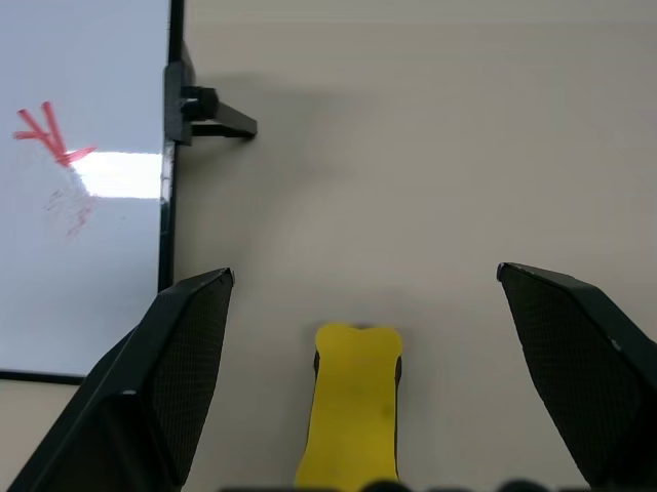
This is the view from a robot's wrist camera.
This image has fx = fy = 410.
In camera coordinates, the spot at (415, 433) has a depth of 0.172m.
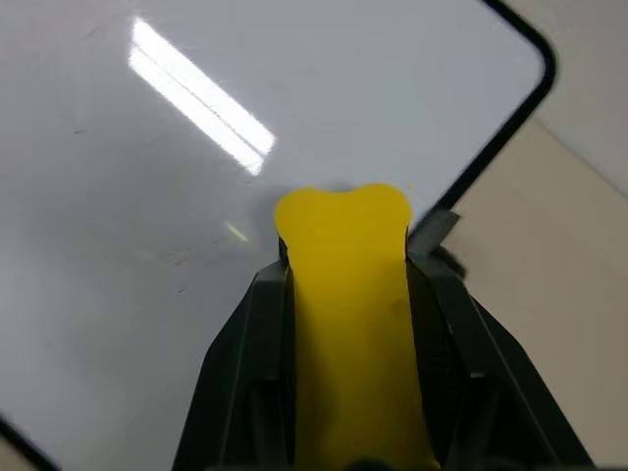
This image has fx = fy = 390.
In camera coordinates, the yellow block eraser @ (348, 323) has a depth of 0.085m.
